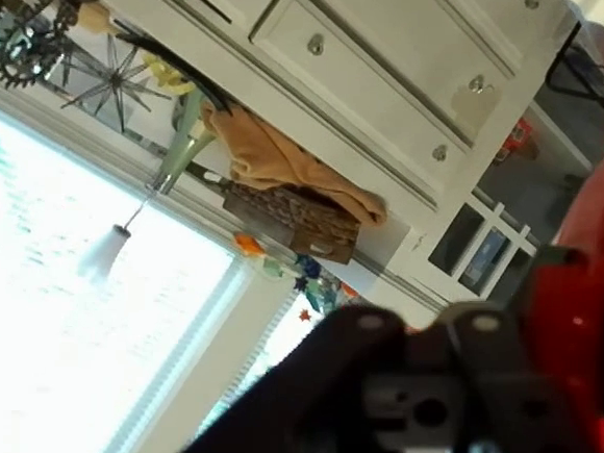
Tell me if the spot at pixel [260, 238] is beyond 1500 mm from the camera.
yep
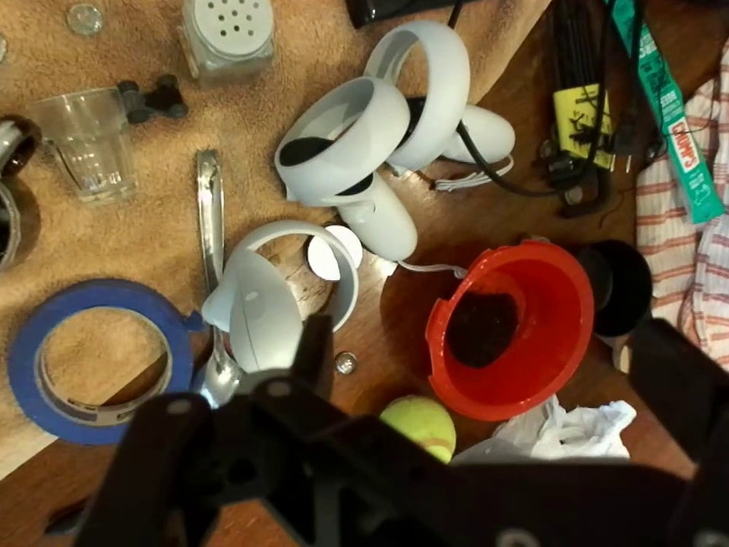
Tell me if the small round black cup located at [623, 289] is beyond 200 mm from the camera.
yep
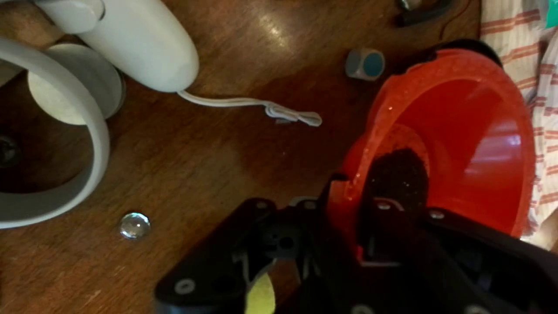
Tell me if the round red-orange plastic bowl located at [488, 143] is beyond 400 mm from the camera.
nope
